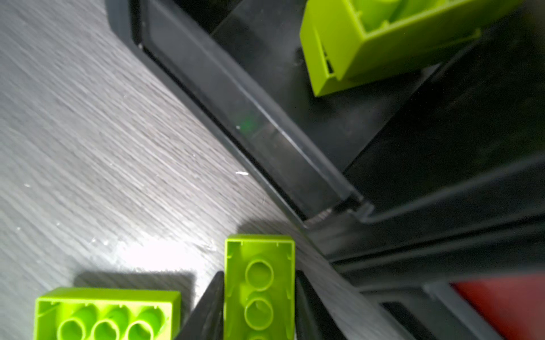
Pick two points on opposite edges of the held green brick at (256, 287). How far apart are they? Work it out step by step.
Real size ≈ 3.1 cm
Edge pixels: (224, 287), (294, 287)
Size in pixels = 294 − 224 = 70 px
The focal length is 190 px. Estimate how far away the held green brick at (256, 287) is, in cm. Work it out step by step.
Depth = focal length × real size / size in pixels = 190 × 3.1 / 70 = 8.4 cm
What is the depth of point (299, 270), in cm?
9.2
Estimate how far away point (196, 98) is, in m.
0.07
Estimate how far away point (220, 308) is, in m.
0.08
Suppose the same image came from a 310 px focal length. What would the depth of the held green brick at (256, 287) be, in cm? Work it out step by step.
Depth = focal length × real size / size in pixels = 310 × 3.1 / 70 = 13.7 cm
